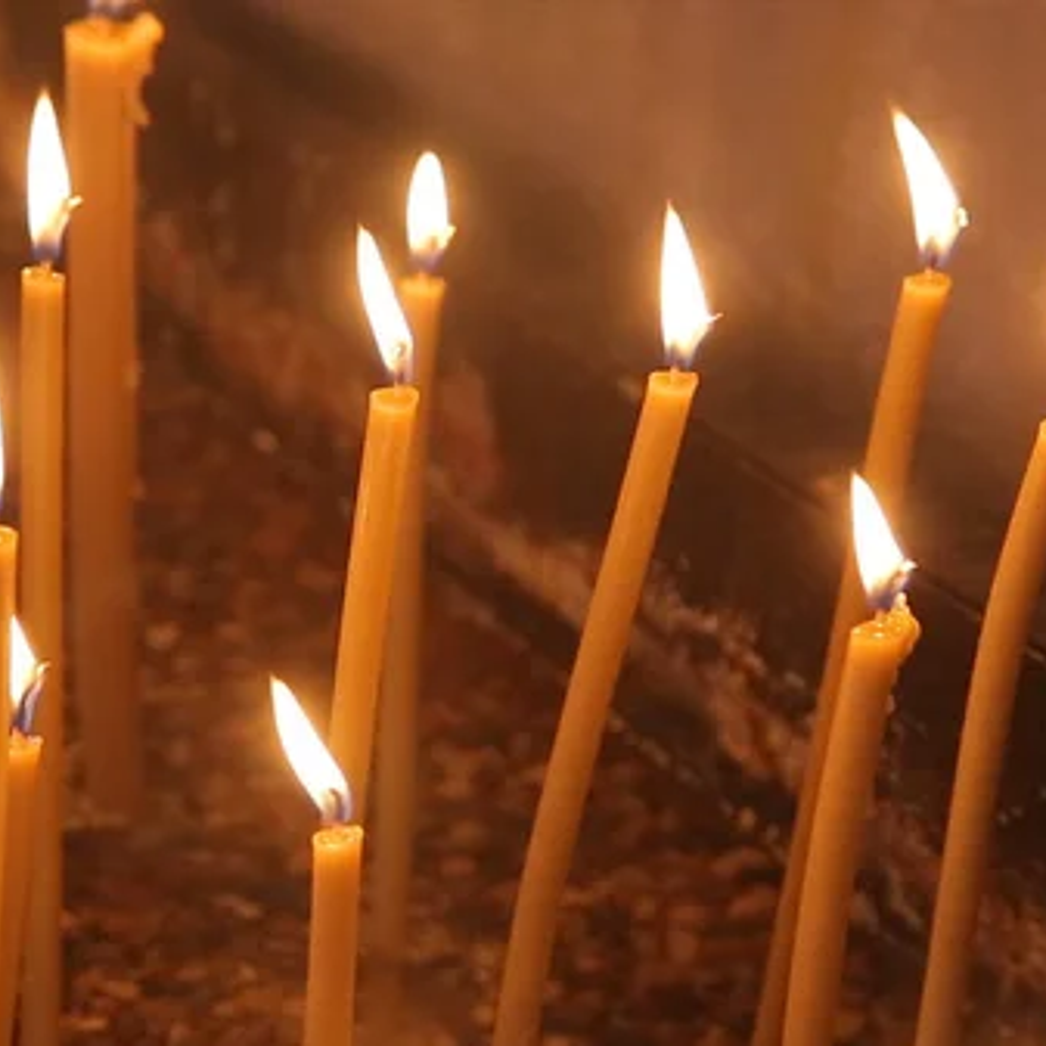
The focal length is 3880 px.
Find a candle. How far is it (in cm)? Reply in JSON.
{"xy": [408, 581], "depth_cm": 69.4}
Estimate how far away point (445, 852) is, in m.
0.735
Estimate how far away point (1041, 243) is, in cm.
68.3
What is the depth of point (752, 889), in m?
0.729
